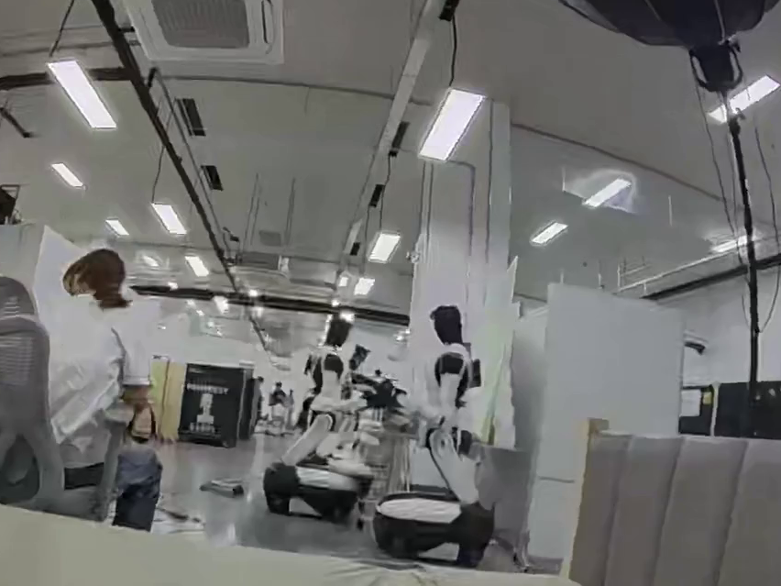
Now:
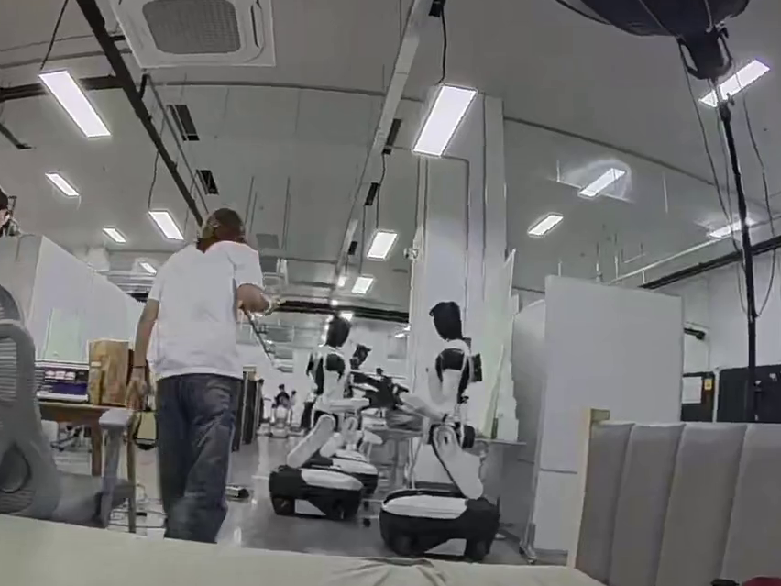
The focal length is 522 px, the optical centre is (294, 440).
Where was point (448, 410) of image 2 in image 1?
[446, 414]
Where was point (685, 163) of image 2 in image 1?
[691, 177]
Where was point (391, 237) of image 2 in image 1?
[394, 239]
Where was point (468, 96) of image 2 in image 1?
[476, 101]
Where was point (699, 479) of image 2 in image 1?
[698, 492]
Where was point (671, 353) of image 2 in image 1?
[671, 365]
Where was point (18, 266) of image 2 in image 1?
[19, 255]
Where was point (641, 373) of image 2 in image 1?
[639, 384]
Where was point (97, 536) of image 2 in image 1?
[93, 529]
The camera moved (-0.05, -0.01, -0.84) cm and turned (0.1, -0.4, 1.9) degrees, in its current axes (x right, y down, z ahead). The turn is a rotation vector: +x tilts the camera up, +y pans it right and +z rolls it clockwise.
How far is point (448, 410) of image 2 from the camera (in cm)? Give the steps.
Same point in image 1: (446, 414)
Lens distortion: small
Corrected for the turn = (446, 414) rotated by (-0.1, 0.4, -1.9) degrees = (449, 410)
Shift in x = 449 - 448 = 1 px, too small to triangulate
Depth by eye ~ 291.9 cm
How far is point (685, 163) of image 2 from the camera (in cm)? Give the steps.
Same point in image 1: (691, 177)
Lens distortion: too large to triangulate
Depth by eye ~ 534.1 cm
